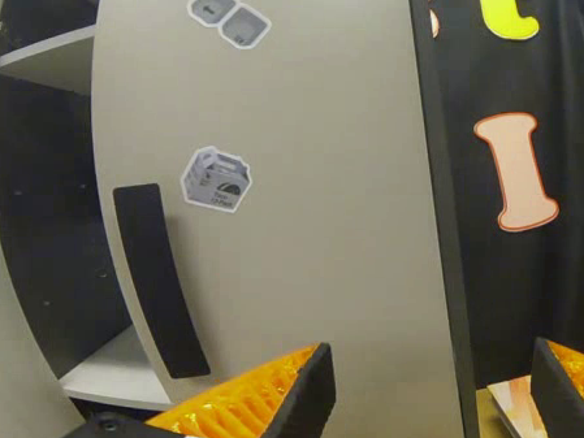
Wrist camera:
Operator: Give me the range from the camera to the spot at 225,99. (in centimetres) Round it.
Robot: Looks like 30 cm.
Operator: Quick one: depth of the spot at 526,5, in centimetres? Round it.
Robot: 83 cm.
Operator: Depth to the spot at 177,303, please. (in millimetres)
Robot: Approximately 296 mm.
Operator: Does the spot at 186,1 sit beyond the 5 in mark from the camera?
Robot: yes
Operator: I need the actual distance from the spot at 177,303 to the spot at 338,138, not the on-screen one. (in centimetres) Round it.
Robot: Roughly 19 cm.
